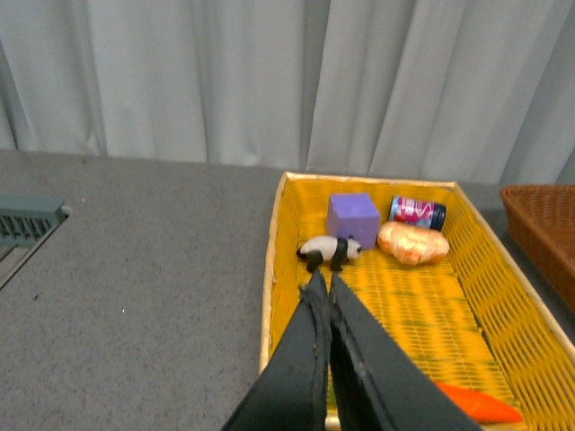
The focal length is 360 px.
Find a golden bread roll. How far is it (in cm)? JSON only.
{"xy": [414, 244], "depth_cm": 46.7}
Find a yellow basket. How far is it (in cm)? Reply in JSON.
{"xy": [468, 318], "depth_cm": 42.9}
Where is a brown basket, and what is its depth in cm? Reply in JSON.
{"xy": [540, 210], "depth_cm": 58.9}
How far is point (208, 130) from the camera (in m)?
0.70
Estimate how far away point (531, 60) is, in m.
0.59
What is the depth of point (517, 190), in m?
0.58
